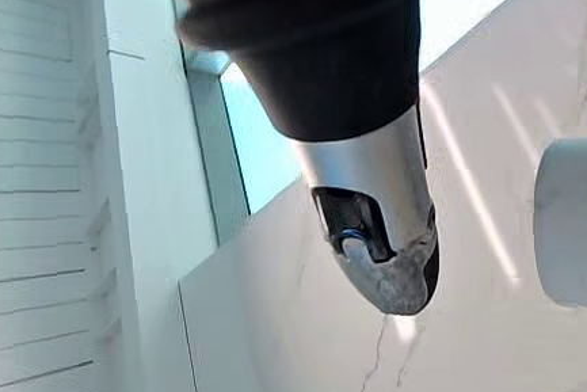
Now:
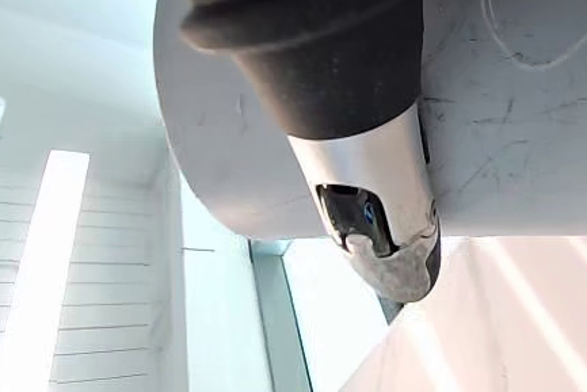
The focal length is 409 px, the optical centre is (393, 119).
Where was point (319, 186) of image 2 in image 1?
on the gripper
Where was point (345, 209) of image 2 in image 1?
on the gripper
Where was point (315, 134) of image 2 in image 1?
on the gripper
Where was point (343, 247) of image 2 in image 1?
on the gripper
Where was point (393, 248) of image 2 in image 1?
on the gripper
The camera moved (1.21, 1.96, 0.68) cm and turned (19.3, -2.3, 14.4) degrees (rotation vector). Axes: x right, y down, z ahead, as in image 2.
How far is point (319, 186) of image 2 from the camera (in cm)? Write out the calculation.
Same point in image 1: it moves with the camera, so can't triangulate
Depth ≈ 7.1 cm
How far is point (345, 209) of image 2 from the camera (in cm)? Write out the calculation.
Same point in image 1: it moves with the camera, so can't triangulate
Depth ≈ 7.2 cm
